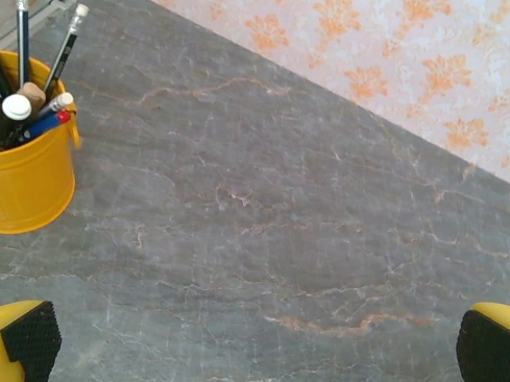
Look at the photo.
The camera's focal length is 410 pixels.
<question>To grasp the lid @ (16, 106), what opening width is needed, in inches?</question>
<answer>0.6 in</answer>
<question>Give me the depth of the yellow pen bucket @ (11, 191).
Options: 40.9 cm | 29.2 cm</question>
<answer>29.2 cm</answer>
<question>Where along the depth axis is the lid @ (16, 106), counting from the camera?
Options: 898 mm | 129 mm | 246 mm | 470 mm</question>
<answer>246 mm</answer>
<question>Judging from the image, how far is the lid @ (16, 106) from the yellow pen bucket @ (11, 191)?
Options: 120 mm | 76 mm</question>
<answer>76 mm</answer>
